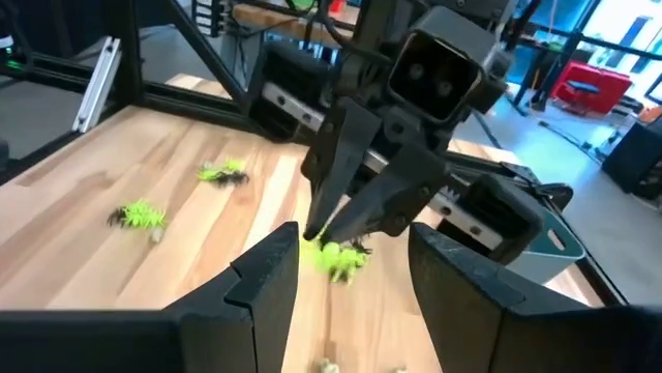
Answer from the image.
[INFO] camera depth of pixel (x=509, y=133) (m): 3.35
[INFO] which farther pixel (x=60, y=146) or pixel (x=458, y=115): pixel (x=60, y=146)
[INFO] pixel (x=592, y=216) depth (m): 2.32
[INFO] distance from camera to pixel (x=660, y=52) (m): 3.84
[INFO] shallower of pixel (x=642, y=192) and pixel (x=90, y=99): pixel (x=90, y=99)
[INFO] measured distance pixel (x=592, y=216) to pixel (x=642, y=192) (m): 0.86
